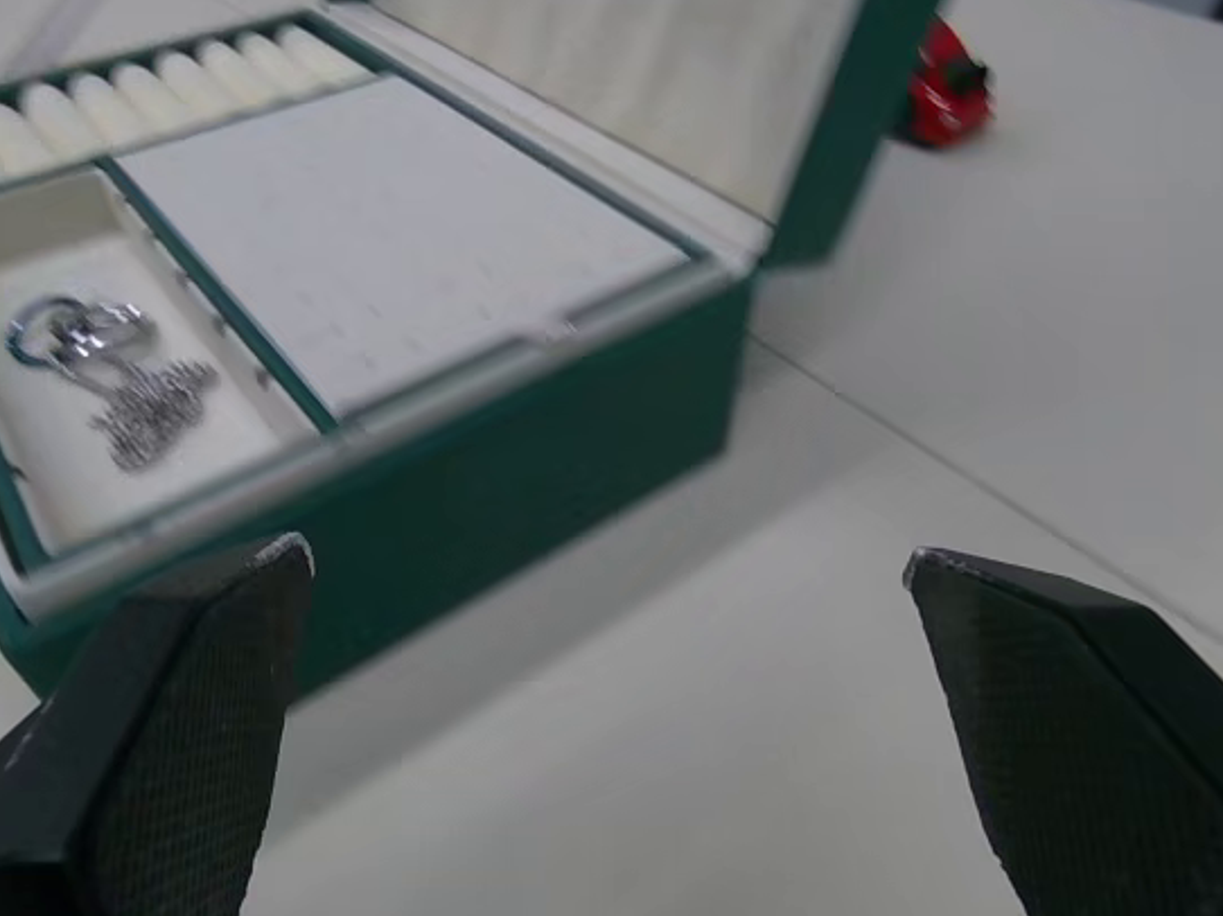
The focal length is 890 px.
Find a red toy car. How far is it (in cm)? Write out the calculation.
Pixel: (948, 100)
Edges: (935, 148), (966, 51)
Size in the image = sqrt((966 - 935)^2 + (148 - 51)^2) = 102 px
Physical size ≈ 4.0 cm
Distance = focal length * physical size / size in the image = 890 * 4.0 / 102 = 34.9 cm
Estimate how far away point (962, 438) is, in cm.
24.7
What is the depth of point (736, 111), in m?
0.217
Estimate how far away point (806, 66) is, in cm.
19.9
